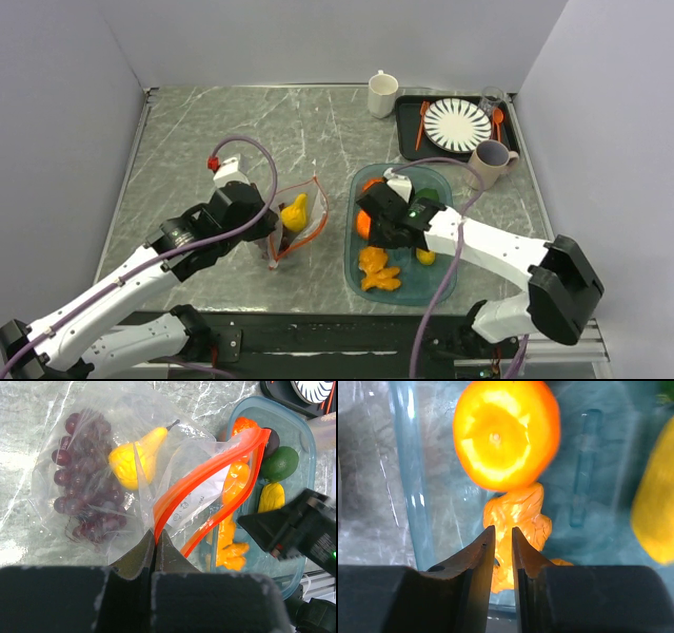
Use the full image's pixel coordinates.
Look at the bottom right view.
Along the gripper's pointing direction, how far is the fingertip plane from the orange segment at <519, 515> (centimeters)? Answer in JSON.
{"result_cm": 2.7}
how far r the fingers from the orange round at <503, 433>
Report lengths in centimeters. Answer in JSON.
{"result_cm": 6.8}
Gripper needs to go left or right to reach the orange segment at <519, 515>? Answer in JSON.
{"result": "right"}
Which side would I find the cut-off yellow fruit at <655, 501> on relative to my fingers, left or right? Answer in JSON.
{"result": "right"}
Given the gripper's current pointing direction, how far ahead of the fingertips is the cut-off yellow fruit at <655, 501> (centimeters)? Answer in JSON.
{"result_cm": 2.1}
